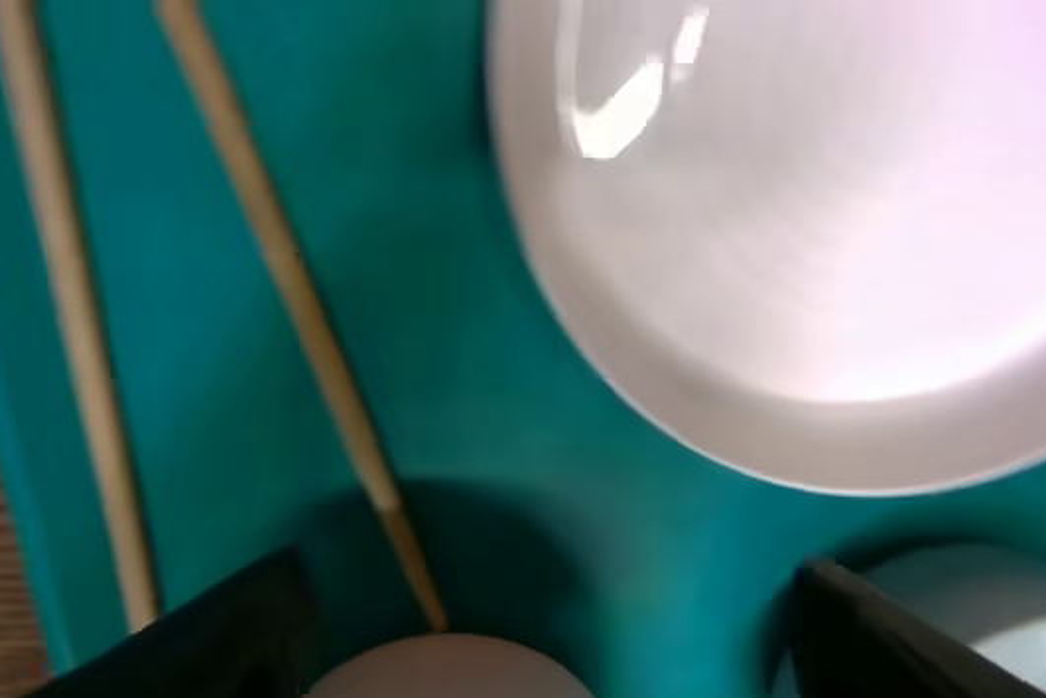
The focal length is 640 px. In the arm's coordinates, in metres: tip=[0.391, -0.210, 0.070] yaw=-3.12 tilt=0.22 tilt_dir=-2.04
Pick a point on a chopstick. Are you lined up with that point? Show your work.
Chopstick: at (190, 40)
Going straight down, the gripper lands at: (521, 415)
Gap right in the image ≈ -0.068 m
Gap up in the image ≈ 0.084 m
Image right, in the arm's axes = (cos(yaw), sin(yaw)) = (cos(-3.12), sin(-3.12)) = (-1.000, -0.022)
Image up, in the arm's axes = (-sin(yaw), cos(yaw)) = (0.022, -1.000)
Move = gap right · image right + gap up · image up = -0.068 · (-1.000, -0.022) + 0.084 · (0.022, -1.000) = (0.070, -0.083) m
New position = tip + move = (0.391, -0.210) + (0.070, -0.083) = (0.461, -0.293) m
Length of the move = √(0.070² + (-0.083)²) = 0.109 m
Lined up (within 0.02 m)? 0.109 ≥ 0.02, so no
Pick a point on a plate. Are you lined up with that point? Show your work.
Plate: at (848, 190)
Going straight down, the gripper lands at: (521, 415)
Gap right in the image ≈ 0.074 m
Gap up in the image ≈ 0.056 m
Image right, in the arm's axes = (cos(yaw), sin(yaw)) = (cos(-3.12), sin(-3.12)) = (-1.000, -0.022)
Image up, in the arm's axes = (-sin(yaw), cos(yaw)) = (0.022, -1.000)
Move = gap right · image right + gap up · image up = 0.074 · (-1.000, -0.022) + 0.056 · (0.022, -1.000) = (-0.073, -0.058) m
New position = tip + move = (0.391, -0.210) + (-0.073, -0.058) = (0.318, -0.268) m
Length of the move = √((-0.073)² + (-0.058)²) = 0.093 m
Lined up (within 0.02 m)? 0.093 ≥ 0.02, so no
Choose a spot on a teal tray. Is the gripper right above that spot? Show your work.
Teal tray: at (615, 551)
Going straight down, the gripper lands at: (521, 415)
Gap right in the image ≈ 0.026 m
Gap up in the image ≈ -0.042 m
Image right, in the arm's axes = (cos(yaw), sin(yaw)) = (cos(-3.12), sin(-3.12)) = (-1.000, -0.022)
Image up, in the arm's axes = (-sin(yaw), cos(yaw)) = (0.022, -1.000)
Move = gap right · image right + gap up · image up = 0.026 · (-1.000, -0.022) + (-0.042) · (0.022, -1.000) = (-0.027, 0.041) m
New position = tip + move = (0.391, -0.210) + (-0.027, 0.041) = (0.364, -0.169) m
Length of the move = √((-0.027)² + 0.041²) = 0.049 m
Lined up (within 0.02 m)? 0.049 ≥ 0.02, so no
